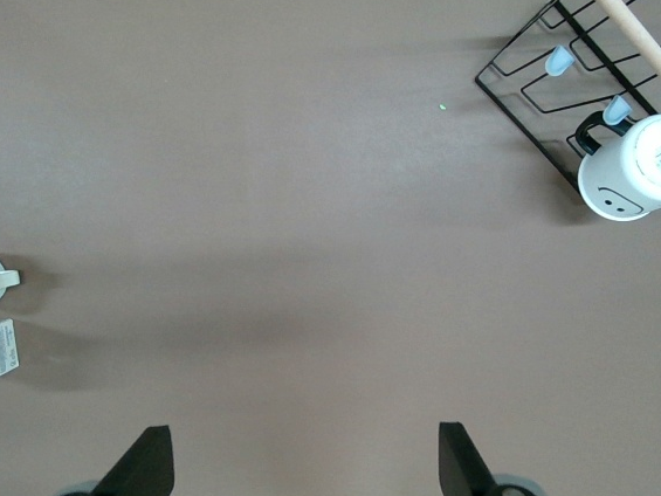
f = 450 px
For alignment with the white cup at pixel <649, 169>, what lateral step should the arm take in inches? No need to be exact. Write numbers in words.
right: twelve inches
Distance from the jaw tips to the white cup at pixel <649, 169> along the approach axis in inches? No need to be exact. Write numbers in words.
eleven inches
